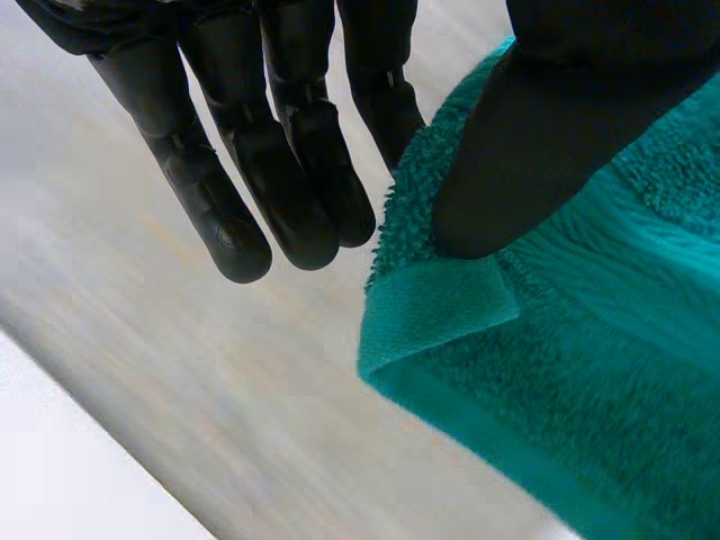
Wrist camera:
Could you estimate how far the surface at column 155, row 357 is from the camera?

55.0 centimetres

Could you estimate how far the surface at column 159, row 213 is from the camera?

56.0 centimetres

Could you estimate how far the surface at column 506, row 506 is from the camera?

53.5 centimetres

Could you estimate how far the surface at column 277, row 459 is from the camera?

54.2 centimetres

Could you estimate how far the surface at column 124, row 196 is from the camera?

56.1 centimetres

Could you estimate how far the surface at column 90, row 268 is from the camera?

55.7 centimetres

